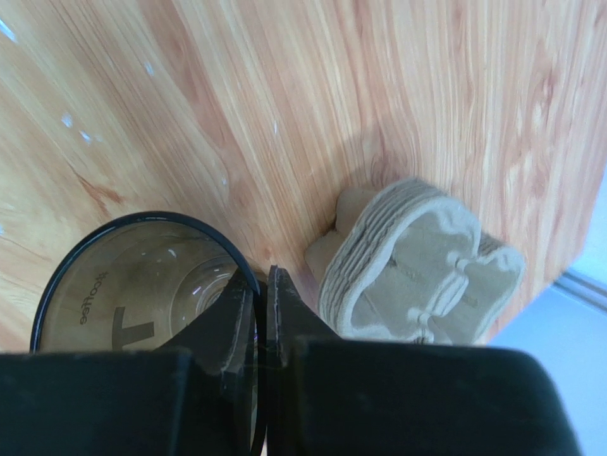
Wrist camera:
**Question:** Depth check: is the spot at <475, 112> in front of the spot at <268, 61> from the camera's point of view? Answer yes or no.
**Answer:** no

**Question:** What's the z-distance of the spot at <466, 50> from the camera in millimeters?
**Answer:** approx. 289 mm

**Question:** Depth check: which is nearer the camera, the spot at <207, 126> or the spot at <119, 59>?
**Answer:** the spot at <119, 59>

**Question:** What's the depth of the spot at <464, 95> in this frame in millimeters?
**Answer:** approx. 311 mm

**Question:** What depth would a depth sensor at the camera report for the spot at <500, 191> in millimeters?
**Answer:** approx. 416 mm

